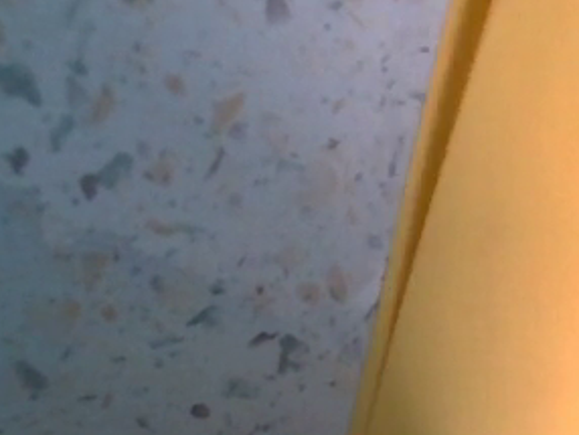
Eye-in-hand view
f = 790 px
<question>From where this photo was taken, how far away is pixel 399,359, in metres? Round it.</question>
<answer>0.08m.</answer>
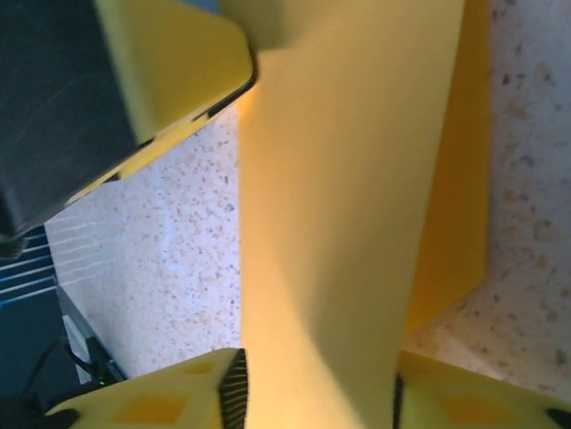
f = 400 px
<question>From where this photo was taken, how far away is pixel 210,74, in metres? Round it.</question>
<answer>0.10m.</answer>
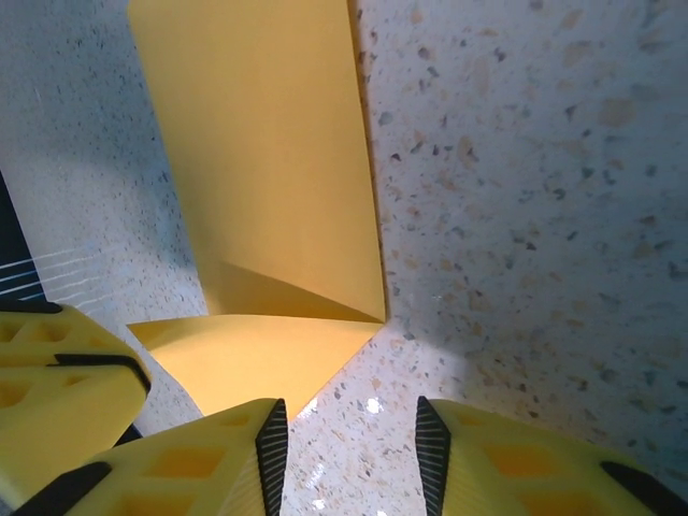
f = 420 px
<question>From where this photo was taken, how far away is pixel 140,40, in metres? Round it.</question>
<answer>0.15m.</answer>
